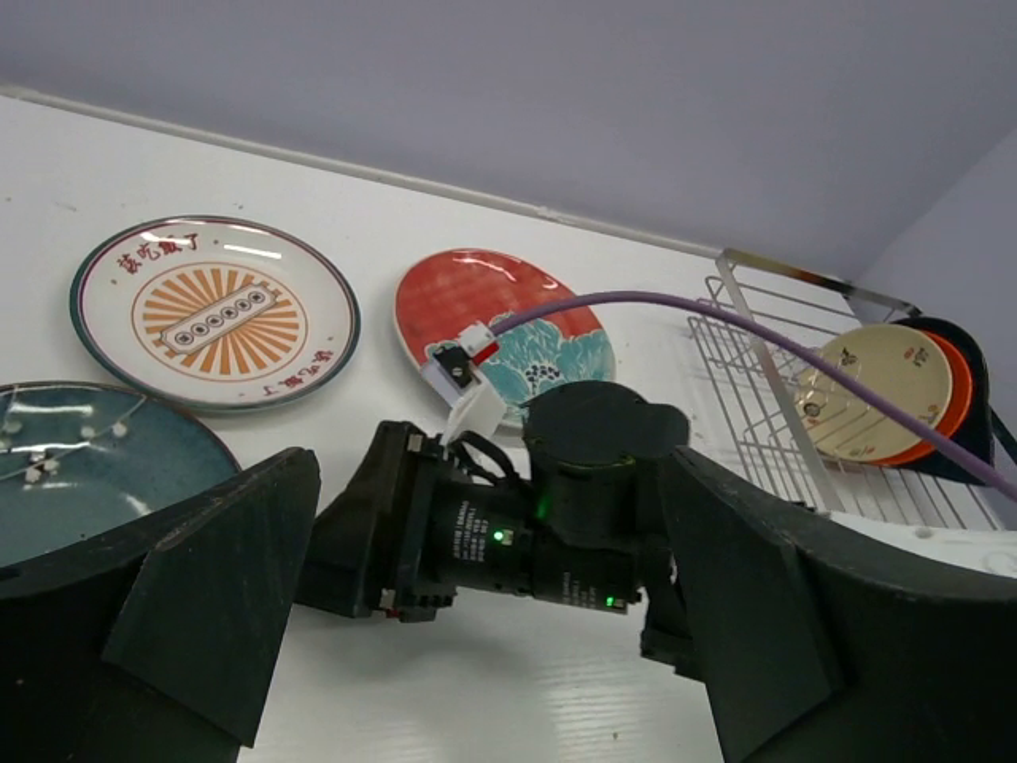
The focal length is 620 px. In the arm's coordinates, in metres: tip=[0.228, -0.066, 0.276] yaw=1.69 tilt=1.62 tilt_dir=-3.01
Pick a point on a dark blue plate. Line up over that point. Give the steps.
Dark blue plate: pixel (97, 457)
Going straight down, the gripper lands at: (323, 732)
Error right in the image ≈ -0.166 m
Error up in the image ≈ 0.138 m
Image right, in the arm's axes = (cos(yaw), sin(yaw)) = (cos(1.69), sin(1.69)) = (-0.119, 0.993)
Image up, in the arm's axes = (-sin(yaw), cos(yaw)) = (-0.993, -0.119)
Move = error right · image right + error up · image up = -0.166 · (-0.119, 0.993) + 0.138 · (-0.993, -0.119) = (-0.117, -0.181) m
Goal = tip + move = (0.228, -0.066) + (-0.117, -0.181) = (0.111, -0.247) m
Length of the move = √((-0.117)² + (-0.181)²) = 0.216 m
Lined up before moving (within 0.02 m)? 0.216 ≥ 0.02, so no
